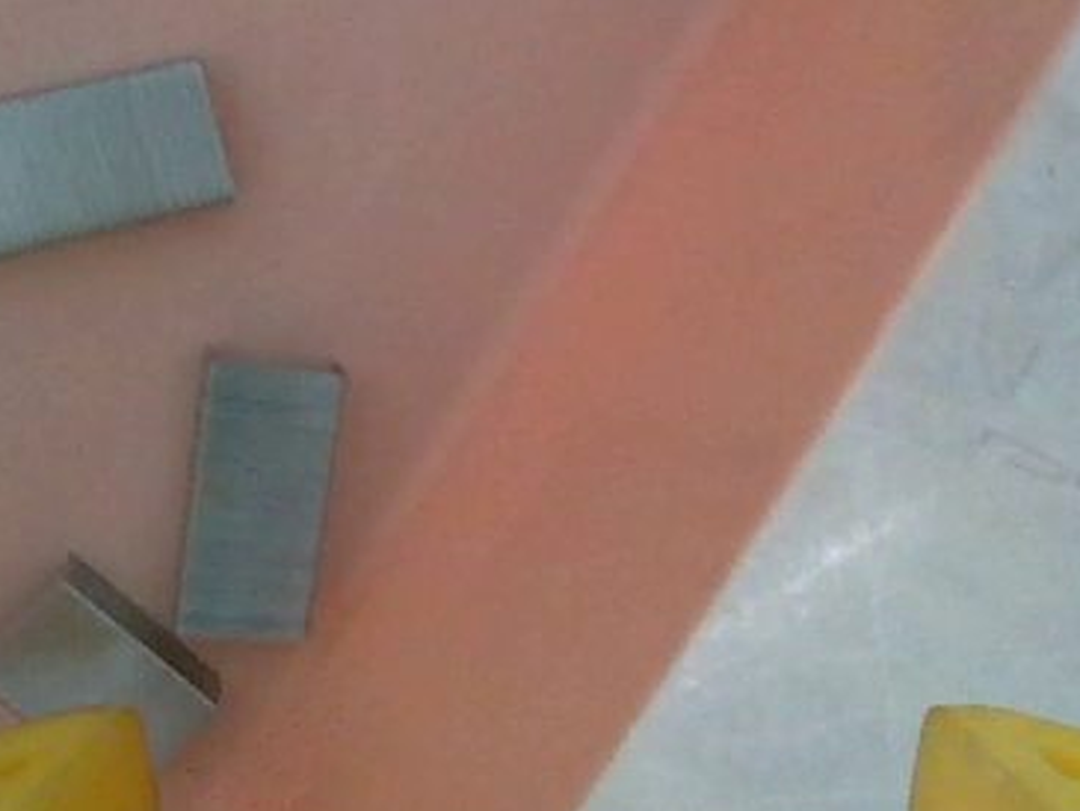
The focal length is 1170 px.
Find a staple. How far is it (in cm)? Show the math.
Location: (93, 655)
Edge pixels: (15, 610), (181, 743)
Apparent size = √((181 - 15)² + (743 - 610)²) = 213 px
Real size ≈ 2.0 cm
Distance from the camera = focal length · real size / apparent size = 1170 · 2.0 / 213 = 11.0 cm
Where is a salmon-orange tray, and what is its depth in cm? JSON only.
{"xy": [572, 504], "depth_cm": 9.4}
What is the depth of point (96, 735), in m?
0.083
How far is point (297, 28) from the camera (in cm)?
10.5
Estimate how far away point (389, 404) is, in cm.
11.5
